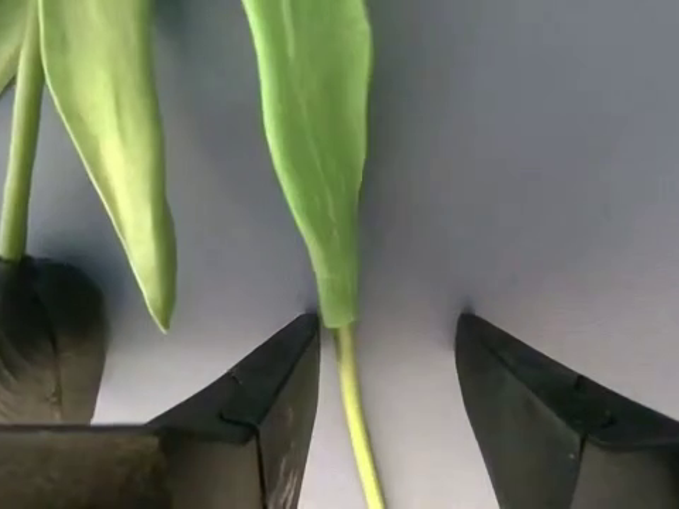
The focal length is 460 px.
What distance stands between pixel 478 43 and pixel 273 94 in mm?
40

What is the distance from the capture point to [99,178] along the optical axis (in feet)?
0.253

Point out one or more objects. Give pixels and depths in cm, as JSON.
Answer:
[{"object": "thin green stem", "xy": [354, 410], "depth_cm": 11.5}]

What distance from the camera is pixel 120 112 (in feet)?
0.245

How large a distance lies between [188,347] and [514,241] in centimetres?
8.0

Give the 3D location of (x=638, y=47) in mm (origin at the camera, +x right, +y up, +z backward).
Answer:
(55, 38, -82)

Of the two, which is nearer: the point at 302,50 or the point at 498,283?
the point at 302,50

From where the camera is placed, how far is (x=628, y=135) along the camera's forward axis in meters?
0.088

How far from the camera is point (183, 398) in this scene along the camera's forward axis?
0.118 m

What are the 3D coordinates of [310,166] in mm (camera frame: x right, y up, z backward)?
(-5, 16, -80)

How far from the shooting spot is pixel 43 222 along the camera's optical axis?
0.333 feet

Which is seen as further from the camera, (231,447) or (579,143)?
(579,143)

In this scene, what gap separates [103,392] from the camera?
4.68 inches

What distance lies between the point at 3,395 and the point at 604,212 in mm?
127

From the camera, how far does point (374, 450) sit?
4.77 inches

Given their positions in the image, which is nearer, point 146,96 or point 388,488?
point 146,96

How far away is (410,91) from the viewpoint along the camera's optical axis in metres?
0.087

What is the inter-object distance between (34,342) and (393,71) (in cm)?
8.9
